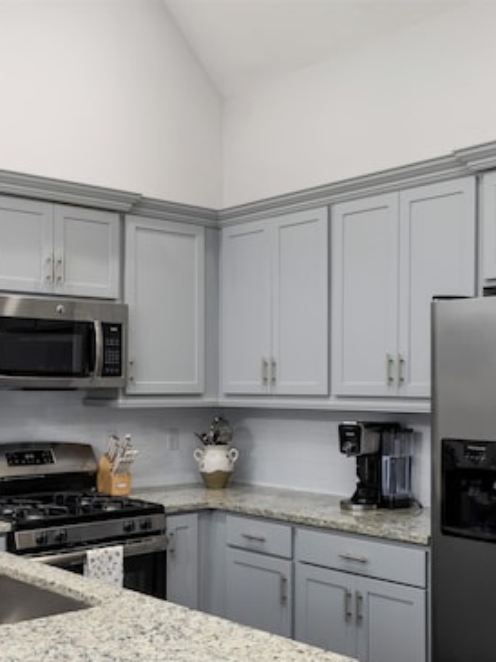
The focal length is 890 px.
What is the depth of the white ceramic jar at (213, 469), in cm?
447.7
